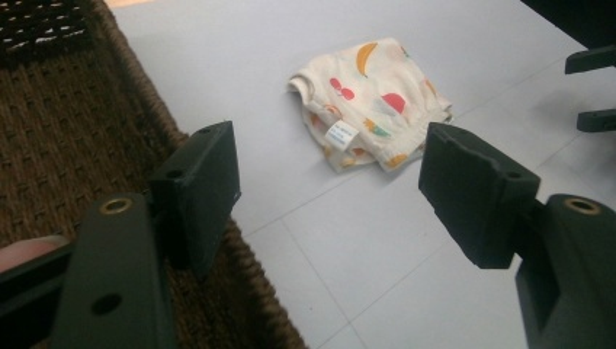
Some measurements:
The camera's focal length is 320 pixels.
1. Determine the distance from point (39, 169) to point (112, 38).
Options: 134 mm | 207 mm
134 mm
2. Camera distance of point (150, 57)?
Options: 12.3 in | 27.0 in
12.3 in
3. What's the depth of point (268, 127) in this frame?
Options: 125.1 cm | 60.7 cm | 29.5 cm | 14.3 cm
29.5 cm
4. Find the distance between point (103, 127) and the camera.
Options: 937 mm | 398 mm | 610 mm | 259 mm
259 mm
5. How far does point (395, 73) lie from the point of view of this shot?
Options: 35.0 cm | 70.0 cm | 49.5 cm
35.0 cm
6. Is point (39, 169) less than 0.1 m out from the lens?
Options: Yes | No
No
